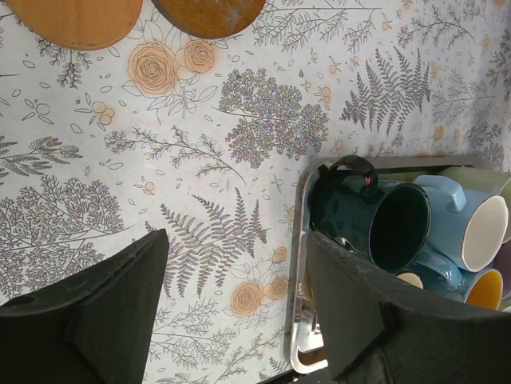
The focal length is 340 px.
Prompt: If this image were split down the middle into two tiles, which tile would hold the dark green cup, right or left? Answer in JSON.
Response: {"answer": "right"}

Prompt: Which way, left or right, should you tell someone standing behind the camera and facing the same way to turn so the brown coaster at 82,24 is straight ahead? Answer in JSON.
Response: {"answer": "left"}

